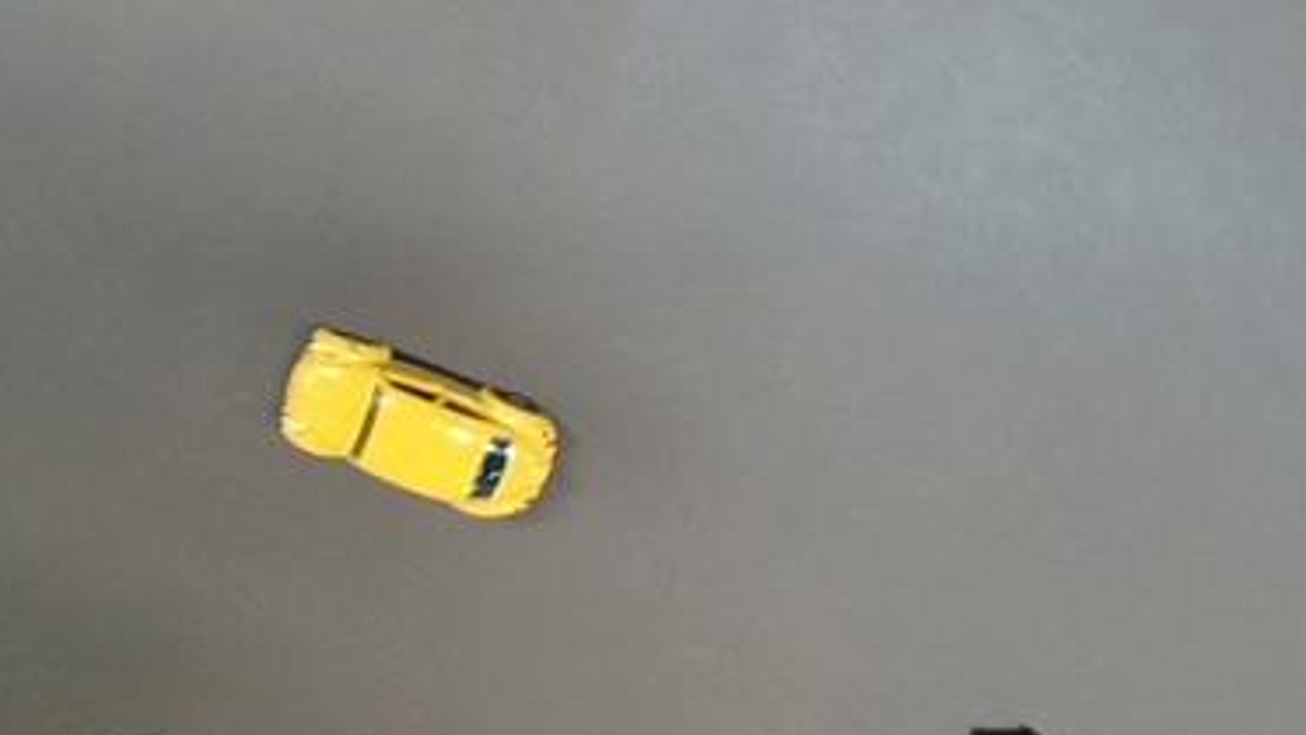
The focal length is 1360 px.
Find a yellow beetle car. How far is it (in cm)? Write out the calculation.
Pixel: (456, 442)
Edges: (288, 377), (547, 475)
Apparent size = sqrt((547 - 288)^2 + (475 - 377)^2) = 277 px
True size: about 10.4 cm
Distance = focal length * true size / apparent size = 1360 * 10.4 / 277 = 51.1 cm
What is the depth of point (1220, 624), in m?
0.530
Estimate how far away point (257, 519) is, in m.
0.546
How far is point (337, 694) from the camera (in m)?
0.552
